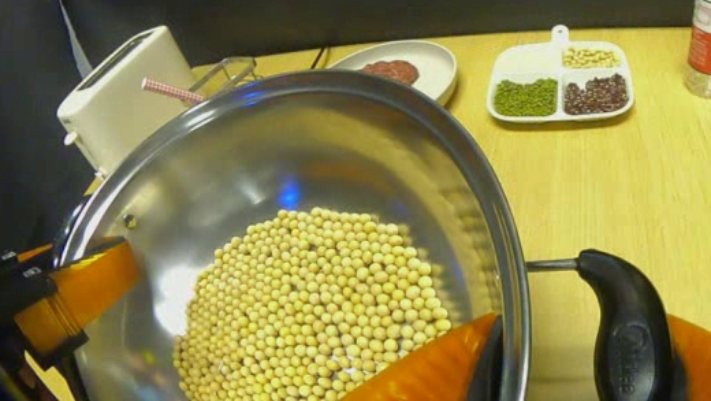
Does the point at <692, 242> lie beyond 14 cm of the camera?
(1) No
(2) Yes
2
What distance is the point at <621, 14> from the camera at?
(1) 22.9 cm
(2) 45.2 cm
2
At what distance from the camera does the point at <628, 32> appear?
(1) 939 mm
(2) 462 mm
2
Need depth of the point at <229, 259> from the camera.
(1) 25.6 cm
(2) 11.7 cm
1
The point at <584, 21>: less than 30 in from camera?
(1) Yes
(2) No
1
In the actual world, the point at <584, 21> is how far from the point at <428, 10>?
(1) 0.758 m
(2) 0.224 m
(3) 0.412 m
2
